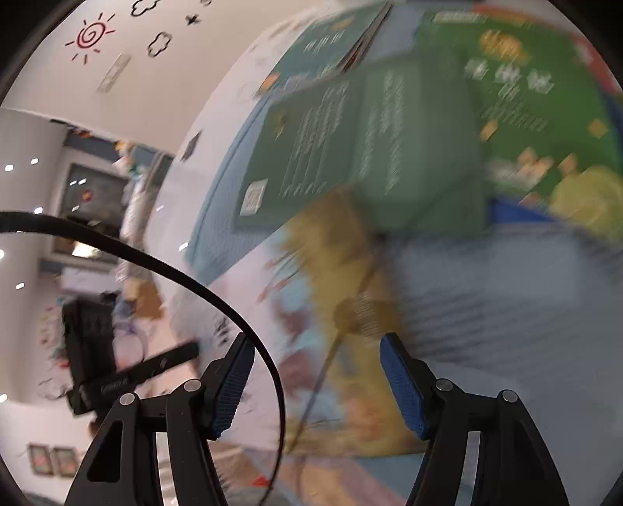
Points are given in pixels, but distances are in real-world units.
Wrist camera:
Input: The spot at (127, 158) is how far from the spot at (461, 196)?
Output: 204.1cm
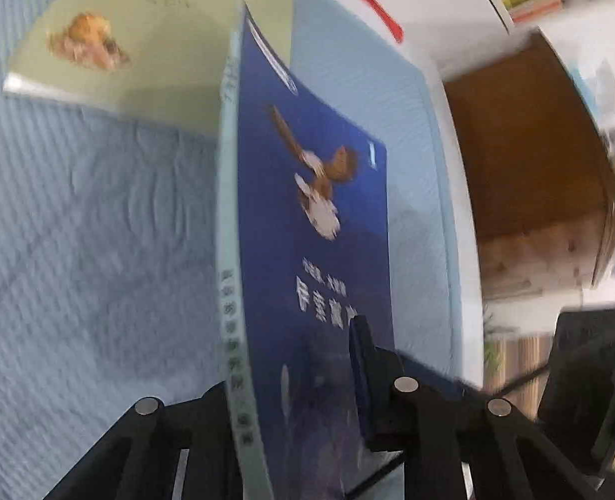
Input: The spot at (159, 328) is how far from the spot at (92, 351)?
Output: 3.3cm
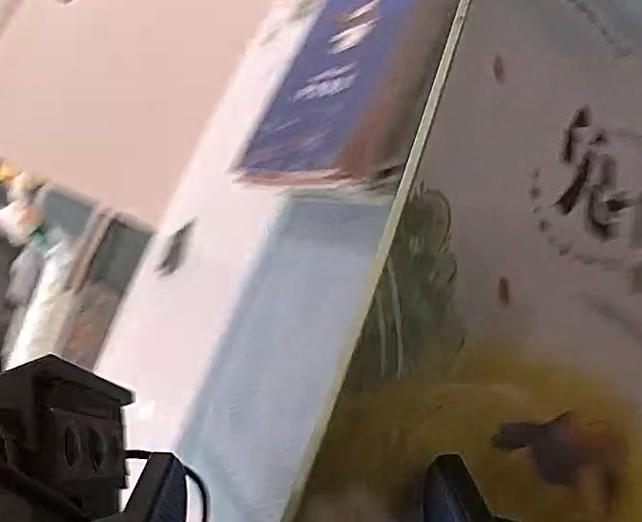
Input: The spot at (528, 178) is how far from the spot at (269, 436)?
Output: 31.9cm
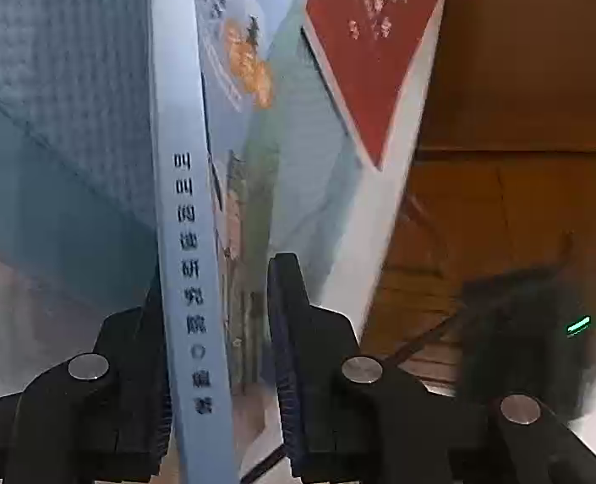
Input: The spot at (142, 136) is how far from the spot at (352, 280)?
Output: 21.0cm
